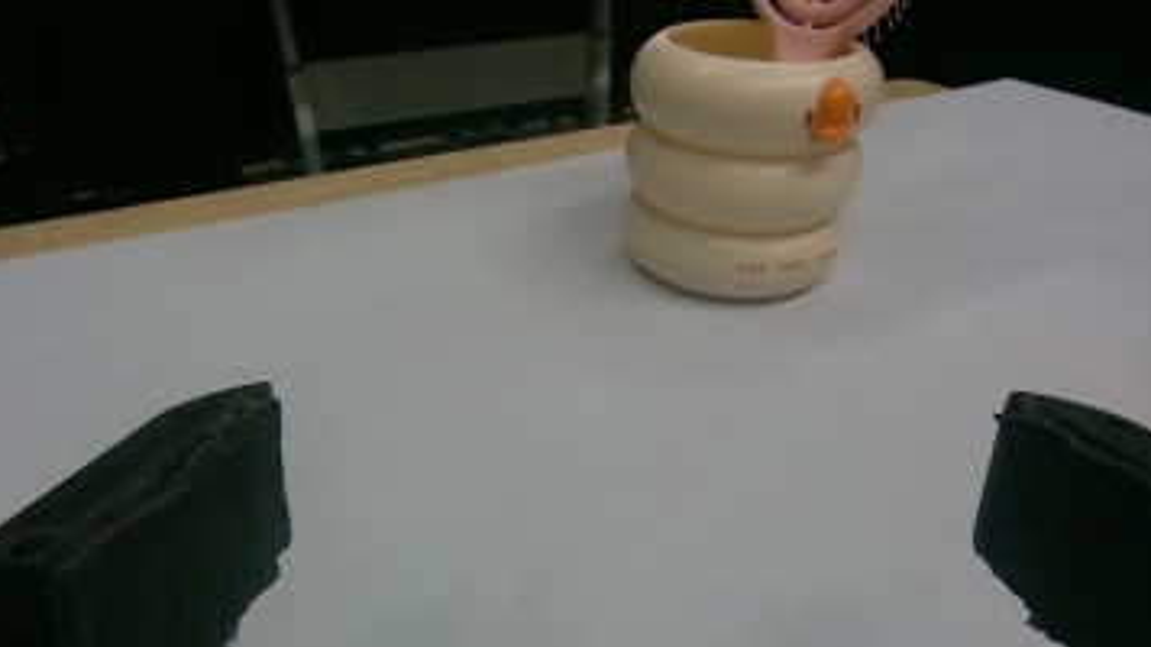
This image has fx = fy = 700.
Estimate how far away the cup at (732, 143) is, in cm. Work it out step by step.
Physical size ≈ 9.5 cm
Endpoints: (629, 135), (858, 154)
Apparent size = √((858 − 629)² + (154 − 135)²) = 230 px
Distance from the camera = focal length × physical size / apparent size = 700 × 9.5 / 230 = 28.9 cm
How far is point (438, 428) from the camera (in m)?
0.245
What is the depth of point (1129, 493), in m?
0.068
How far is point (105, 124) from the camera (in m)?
1.514
